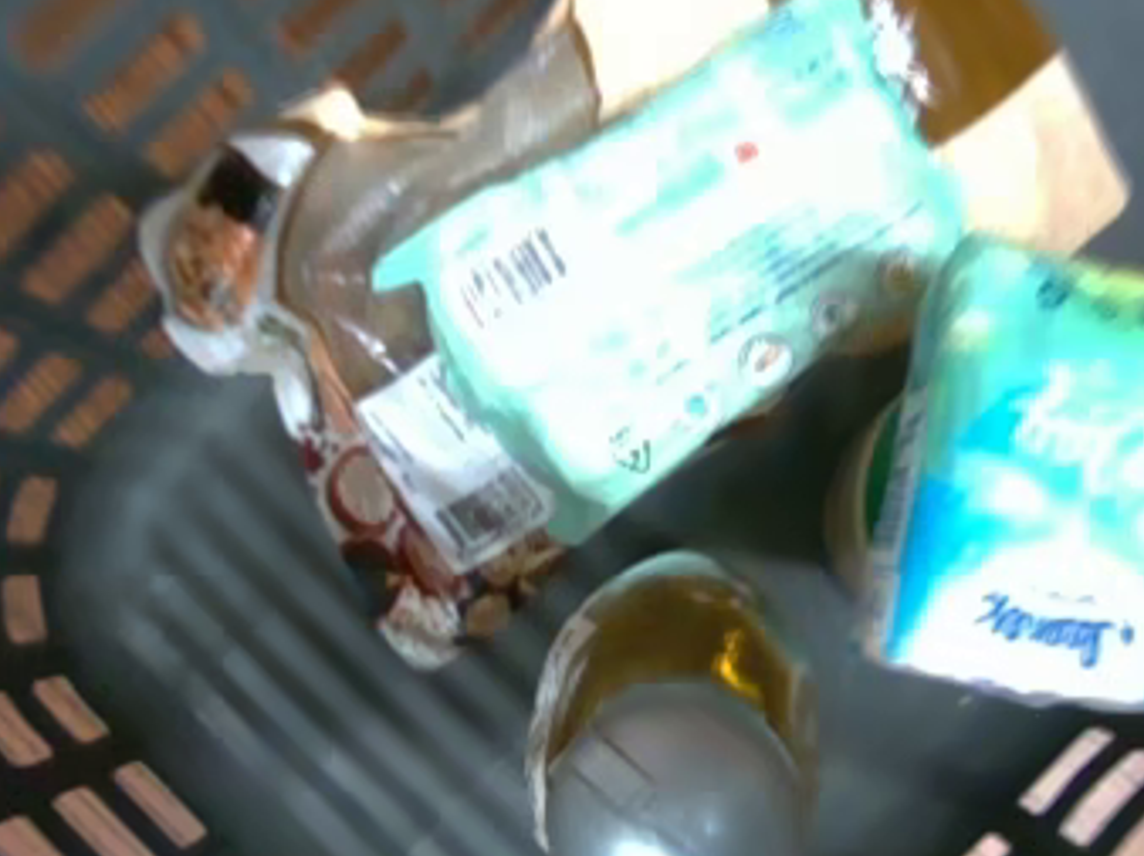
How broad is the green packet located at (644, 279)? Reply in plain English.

From the image, the width of the green packet located at (644, 279) is estimated at 6.8cm.

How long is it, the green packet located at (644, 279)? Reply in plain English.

The span of the green packet located at (644, 279) along its longest direction is 12.2cm.

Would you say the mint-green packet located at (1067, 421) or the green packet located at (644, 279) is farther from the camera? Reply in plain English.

When the mint-green packet located at (1067, 421) and the green packet located at (644, 279) are compared by camera distance, the farther is the green packet.

